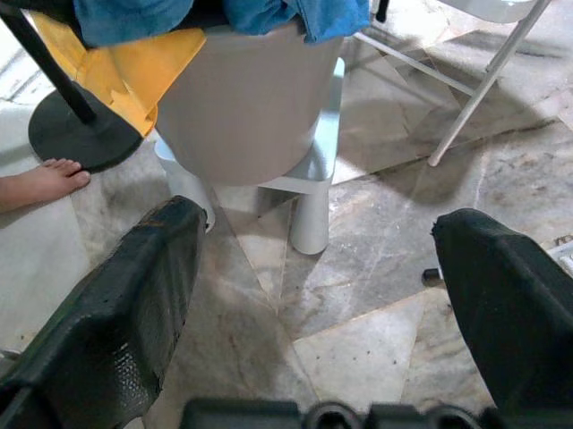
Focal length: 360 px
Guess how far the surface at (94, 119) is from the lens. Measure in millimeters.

Approximately 928 millimeters.

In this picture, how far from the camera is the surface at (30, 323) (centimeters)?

The depth is 75.3 centimeters.

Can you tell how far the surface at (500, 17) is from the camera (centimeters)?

I'd estimate 59.9 centimeters.

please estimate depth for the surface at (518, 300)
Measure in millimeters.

66 millimeters, roughly.

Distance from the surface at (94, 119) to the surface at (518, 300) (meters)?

Approximately 1.050 meters.

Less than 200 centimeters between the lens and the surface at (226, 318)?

yes

